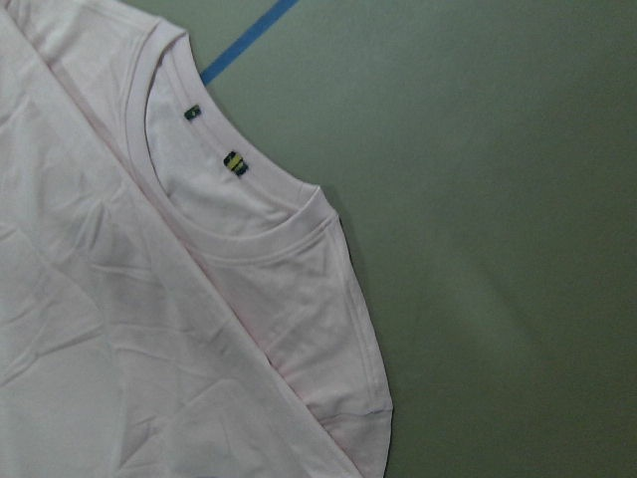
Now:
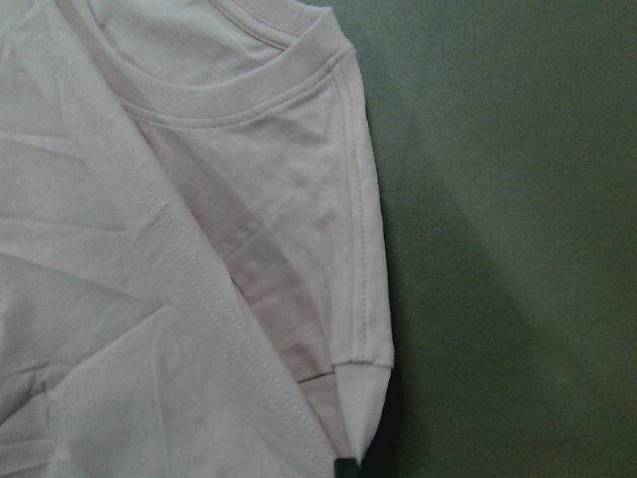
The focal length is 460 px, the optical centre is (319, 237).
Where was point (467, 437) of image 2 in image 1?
out of view
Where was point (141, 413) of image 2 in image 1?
out of view
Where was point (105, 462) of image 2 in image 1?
out of view
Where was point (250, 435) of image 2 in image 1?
out of view
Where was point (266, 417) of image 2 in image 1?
out of view
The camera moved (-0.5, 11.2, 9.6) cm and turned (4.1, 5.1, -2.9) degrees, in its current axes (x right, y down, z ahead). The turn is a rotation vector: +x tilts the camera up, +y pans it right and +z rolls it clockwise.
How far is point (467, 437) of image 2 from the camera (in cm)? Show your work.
Same point in image 1: out of view, so can't triangulate
Depth by eye ≈ 19.0 cm
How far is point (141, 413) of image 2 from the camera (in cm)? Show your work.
Same point in image 1: out of view, so can't triangulate
Depth by eye ≈ 21.5 cm
